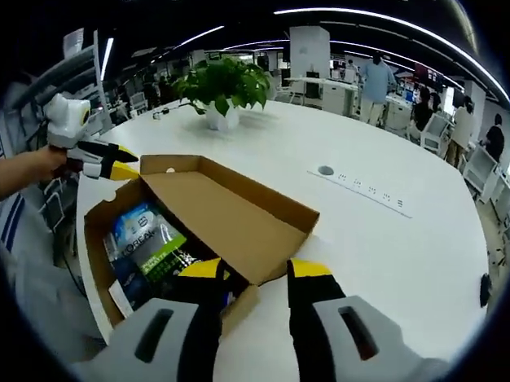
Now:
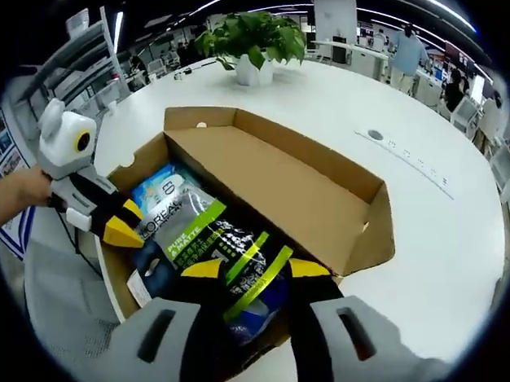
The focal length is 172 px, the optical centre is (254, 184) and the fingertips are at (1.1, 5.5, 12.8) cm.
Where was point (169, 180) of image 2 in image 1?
[143, 215]
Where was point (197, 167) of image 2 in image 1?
[164, 208]
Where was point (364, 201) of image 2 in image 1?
[301, 231]
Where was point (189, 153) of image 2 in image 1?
[158, 196]
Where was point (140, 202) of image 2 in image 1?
[120, 231]
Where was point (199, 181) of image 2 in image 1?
[166, 218]
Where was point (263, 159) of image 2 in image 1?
[216, 200]
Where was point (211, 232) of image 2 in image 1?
[174, 257]
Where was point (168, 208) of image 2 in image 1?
[144, 234]
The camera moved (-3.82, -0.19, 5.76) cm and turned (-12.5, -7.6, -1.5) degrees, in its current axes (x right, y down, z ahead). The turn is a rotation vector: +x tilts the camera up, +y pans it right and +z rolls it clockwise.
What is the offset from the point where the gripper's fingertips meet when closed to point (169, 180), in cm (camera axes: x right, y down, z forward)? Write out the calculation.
In image 1: (143, 215)
Lens distortion: too large to triangulate
Depth: about 24.0 cm
Right of the camera: about -12.9 cm
Down from the camera: about -0.7 cm
Offset = (right, down, depth) - fingertips = (-12.9, -0.7, 24.0) - (1.1, 5.5, 12.8) = (-14.0, -6.2, 11.2) cm
Would closing now pinch that exact spot? no
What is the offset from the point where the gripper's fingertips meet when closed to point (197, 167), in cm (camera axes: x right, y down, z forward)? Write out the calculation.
In image 1: (164, 208)
Lens distortion: too large to triangulate
Depth: about 18.6 cm
Right of the camera: about -6.4 cm
Down from the camera: about -2.0 cm
Offset = (right, down, depth) - fingertips = (-6.4, -2.0, 18.6) - (1.1, 5.5, 12.8) = (-7.5, -7.5, 5.8) cm
Would closing now pinch that exact spot? no
